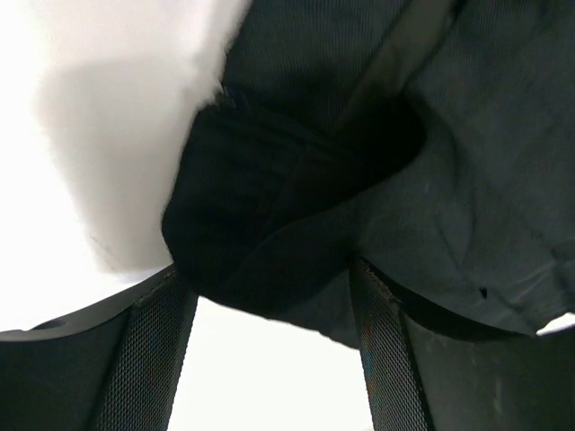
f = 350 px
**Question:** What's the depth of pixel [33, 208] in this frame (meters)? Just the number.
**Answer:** 0.116

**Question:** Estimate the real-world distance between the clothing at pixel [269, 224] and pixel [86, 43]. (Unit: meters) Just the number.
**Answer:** 0.083

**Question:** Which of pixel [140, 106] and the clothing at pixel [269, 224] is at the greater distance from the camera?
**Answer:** clothing at pixel [269, 224]

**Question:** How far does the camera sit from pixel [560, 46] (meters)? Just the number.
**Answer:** 0.142

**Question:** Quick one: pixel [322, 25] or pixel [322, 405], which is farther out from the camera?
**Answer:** pixel [322, 405]

